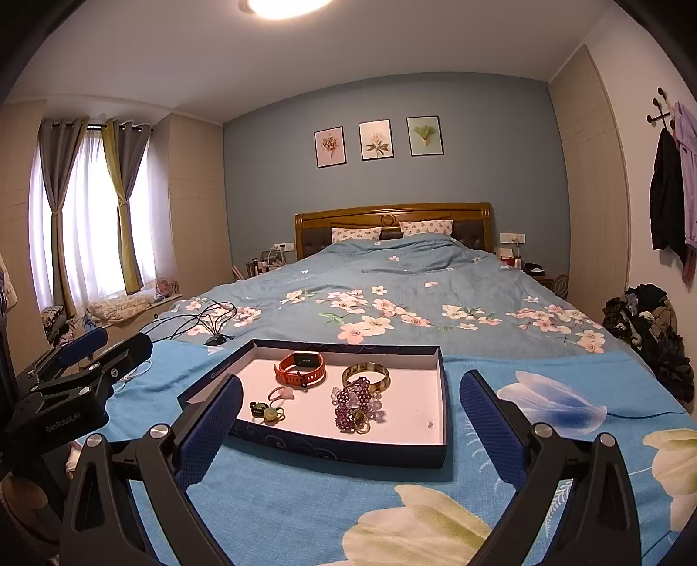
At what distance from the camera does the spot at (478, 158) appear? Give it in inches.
I'd estimate 74.6 in.
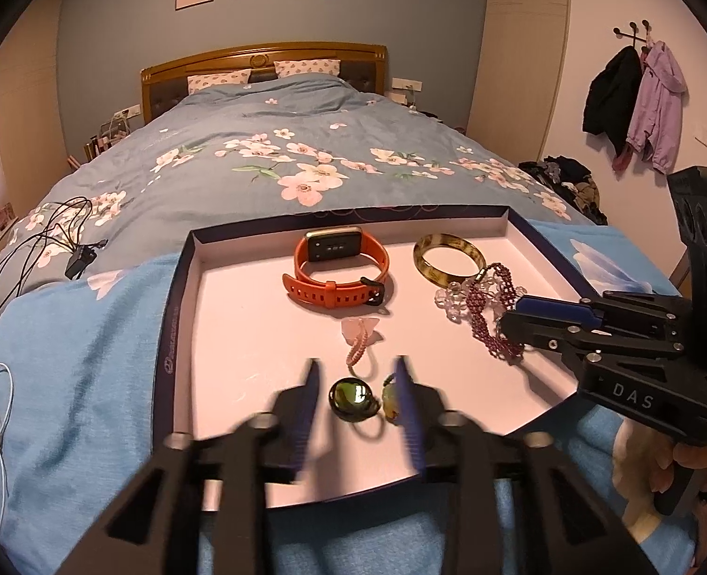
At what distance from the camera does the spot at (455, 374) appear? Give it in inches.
I'd estimate 6.1 in.
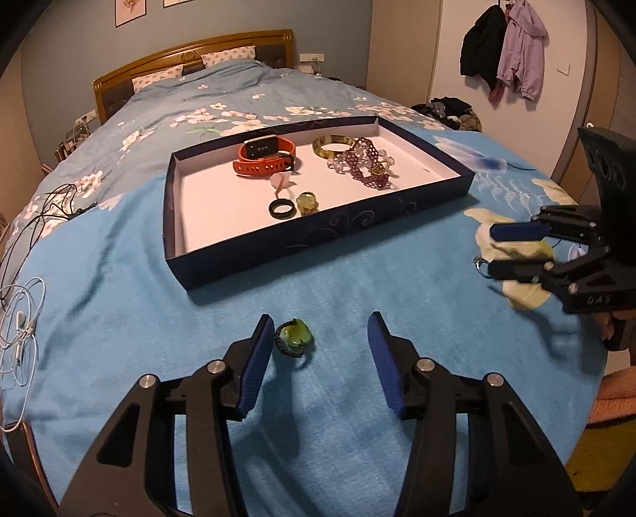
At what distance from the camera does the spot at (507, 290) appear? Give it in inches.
I'd estimate 6.1 in.
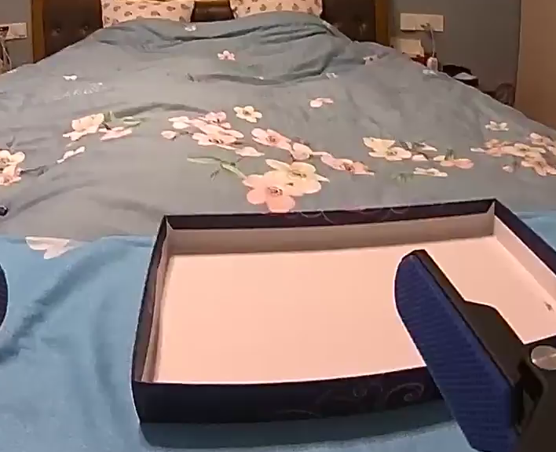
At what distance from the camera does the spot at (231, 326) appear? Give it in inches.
I'd estimate 12.3 in.
